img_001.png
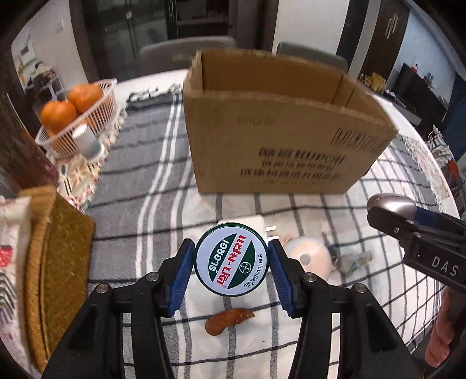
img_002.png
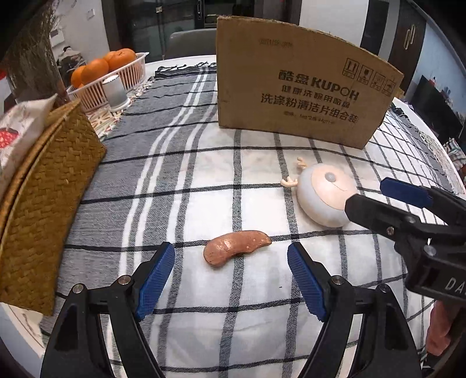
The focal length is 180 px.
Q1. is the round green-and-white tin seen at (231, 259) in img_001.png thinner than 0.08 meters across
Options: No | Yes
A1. Yes

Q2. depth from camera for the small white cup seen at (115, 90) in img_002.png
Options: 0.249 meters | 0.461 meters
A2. 0.249 meters

